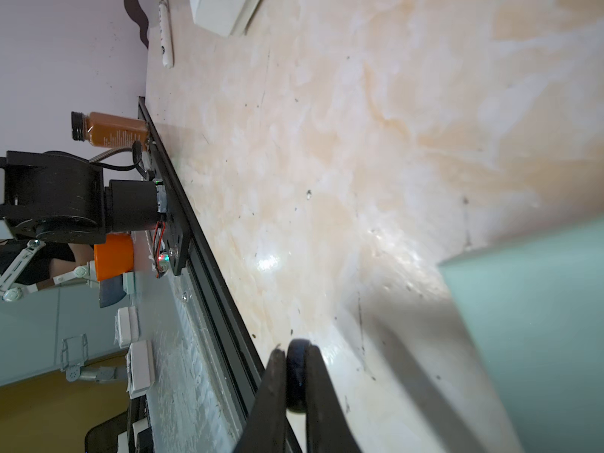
Not the pixel distance, the real one: how far is the spot at x=220, y=406 from the spot at x=119, y=107? approx. 56.8 centimeters
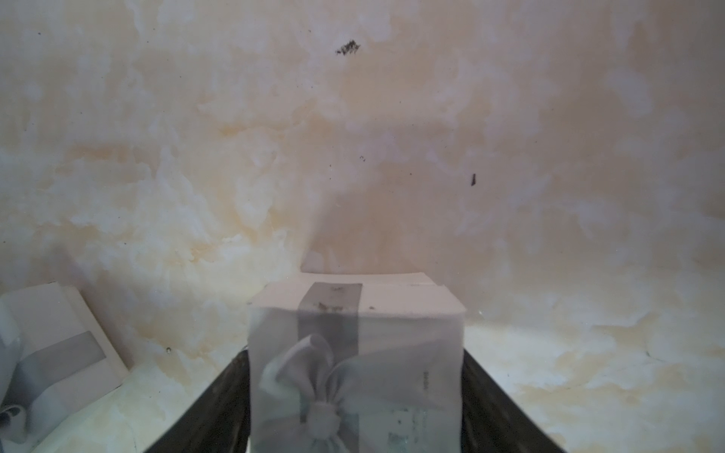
Not the pixel distance, the real one: how far is the spot at x=142, y=190 from the spot at x=219, y=220? approx. 5.9 centimeters
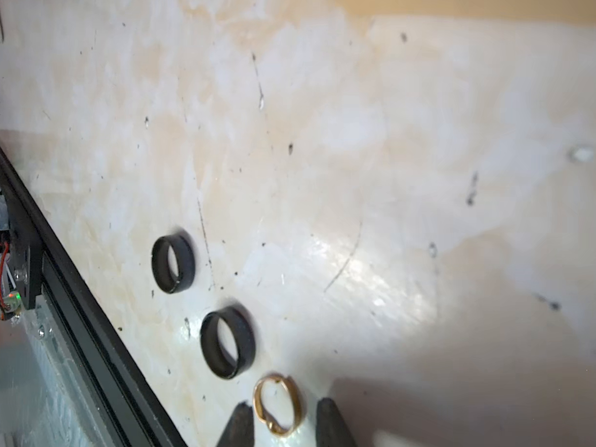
Not the pixel distance, the real one: how far is the spot at x=320, y=248 from the spot at x=86, y=172? approx. 18.2 centimeters
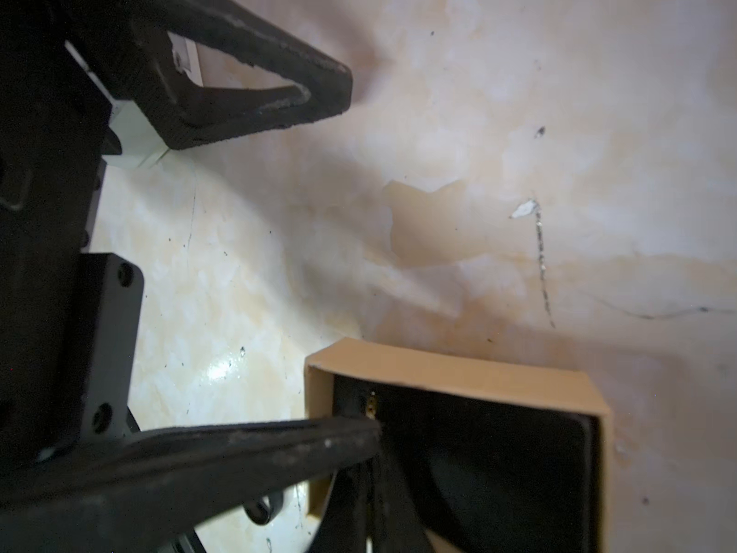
Not the pixel distance, the real one: how far is the spot at x=640, y=518 from the spot at x=648, y=402? approx. 2.9 centimeters
